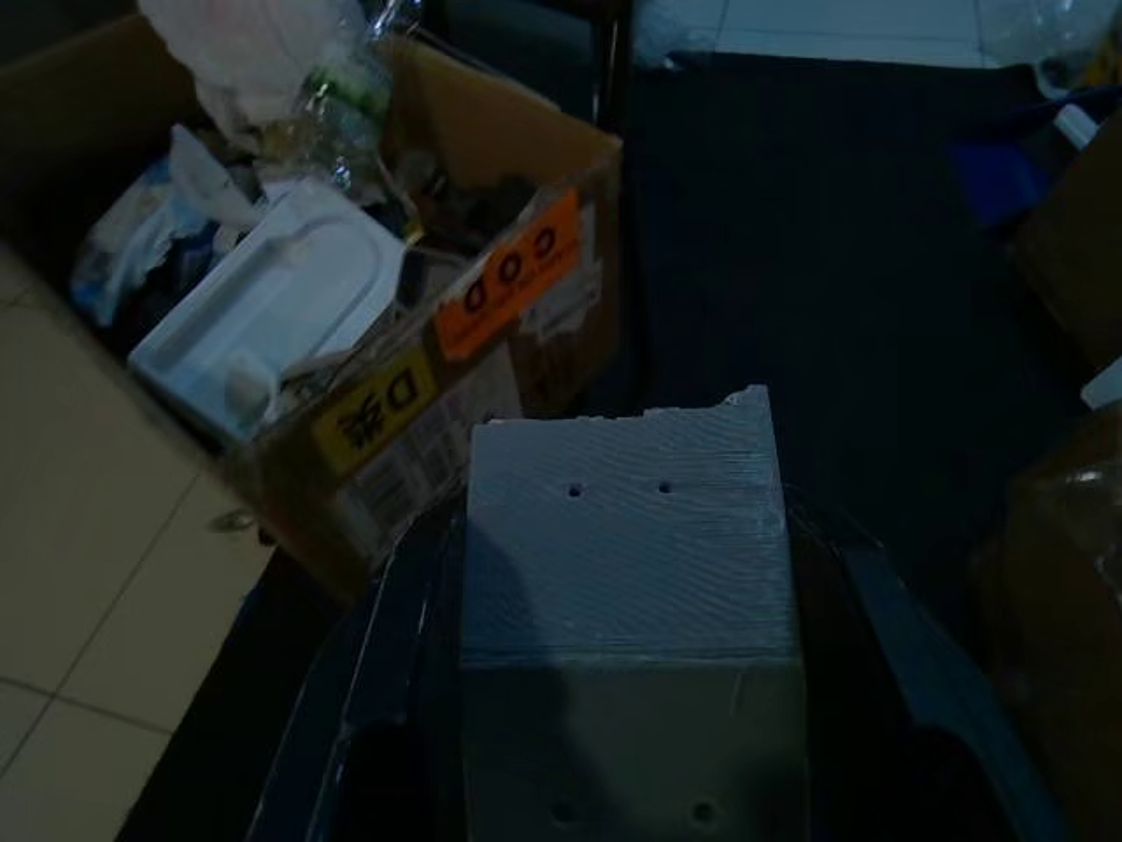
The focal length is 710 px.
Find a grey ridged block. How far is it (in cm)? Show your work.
Position in the image: (633, 665)
Endpoints: (464, 620), (795, 613)
Size in the image = √((795 - 464)² + (620 - 613)²) = 331 px
Real size ≈ 4.0 cm
Distance from the camera = focal length × real size / size in the image = 710 × 4.0 / 331 = 8.6 cm
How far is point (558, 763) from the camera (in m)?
0.085
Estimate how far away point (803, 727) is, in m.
0.082
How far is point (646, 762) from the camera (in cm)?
8.4
